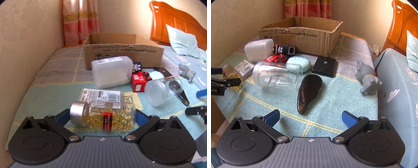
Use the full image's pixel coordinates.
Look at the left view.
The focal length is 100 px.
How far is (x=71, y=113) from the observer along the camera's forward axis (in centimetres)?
12.3

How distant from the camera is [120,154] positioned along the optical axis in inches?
1.74

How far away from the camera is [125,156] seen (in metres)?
0.043

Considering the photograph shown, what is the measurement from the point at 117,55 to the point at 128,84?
0.088m

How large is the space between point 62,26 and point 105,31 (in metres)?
0.668

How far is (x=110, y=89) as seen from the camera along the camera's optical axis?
0.218m

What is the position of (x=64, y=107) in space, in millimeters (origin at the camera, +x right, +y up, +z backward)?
(-77, -42, -180)

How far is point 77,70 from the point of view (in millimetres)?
278

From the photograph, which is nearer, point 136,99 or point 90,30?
point 136,99

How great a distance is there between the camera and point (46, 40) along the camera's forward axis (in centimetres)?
33.8

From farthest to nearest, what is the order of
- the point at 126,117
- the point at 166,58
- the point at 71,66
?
the point at 166,58 → the point at 71,66 → the point at 126,117

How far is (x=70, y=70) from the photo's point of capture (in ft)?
0.904

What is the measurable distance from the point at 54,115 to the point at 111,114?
113 mm

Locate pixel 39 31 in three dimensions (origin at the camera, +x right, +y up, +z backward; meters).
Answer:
(-0.248, 0.219, -0.273)

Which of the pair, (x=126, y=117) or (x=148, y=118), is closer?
(x=148, y=118)

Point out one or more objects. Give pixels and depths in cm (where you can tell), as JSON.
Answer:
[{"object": "white plastic container", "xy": [111, 72], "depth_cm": 19.4}, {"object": "open cardboard box", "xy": [123, 54]}]

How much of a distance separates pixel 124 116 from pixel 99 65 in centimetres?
10.8

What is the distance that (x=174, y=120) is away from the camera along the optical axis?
2.92 inches
